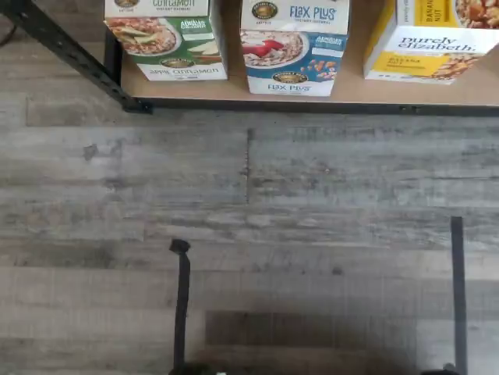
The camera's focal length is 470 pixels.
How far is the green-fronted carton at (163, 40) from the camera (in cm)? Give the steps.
Physical size: about 13.6 cm
Opposite edges: (118, 40), (223, 40)
Size in pixels = 223 - 118 = 105 px
Distance = focal length * physical size / size in pixels = 470 * 13.6 / 105 = 60.9 cm
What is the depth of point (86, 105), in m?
0.840
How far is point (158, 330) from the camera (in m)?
0.807
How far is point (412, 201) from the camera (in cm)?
79.0
